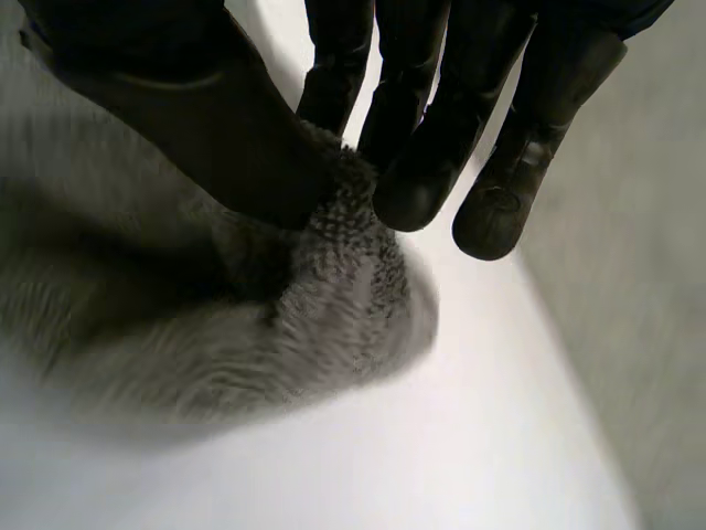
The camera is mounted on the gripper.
**Question:** Pixel (607, 104) is how far from the camera?
A: 28.6 centimetres
B: 54.0 centimetres
**Answer:** B: 54.0 centimetres

**Question:** Pixel (693, 126) is how far from the camera?
A: 520.6 centimetres
B: 237.8 centimetres
C: 108.6 centimetres
D: 49.6 centimetres
**Answer:** D: 49.6 centimetres

**Question:** Pixel (629, 263) is how far from the camera?
A: 54.8 centimetres
B: 104.0 centimetres
**Answer:** A: 54.8 centimetres

**Question:** Pixel (676, 314) is how far from the camera?
A: 52.6 centimetres
B: 77.7 centimetres
**Answer:** A: 52.6 centimetres

**Question:** Pixel (378, 441) is how far from the camera?
A: 48.9 centimetres
B: 10.7 centimetres
C: 17.7 centimetres
D: 29.4 centimetres
**Answer:** D: 29.4 centimetres

**Question:** Pixel (580, 349) is how far from the camera?
A: 112.7 centimetres
B: 59.2 centimetres
C: 214.7 centimetres
**Answer:** B: 59.2 centimetres

**Question:** How far does pixel (629, 263) sit from pixel (676, 314)?
A: 7.9 centimetres
B: 4.6 centimetres
**Answer:** A: 7.9 centimetres

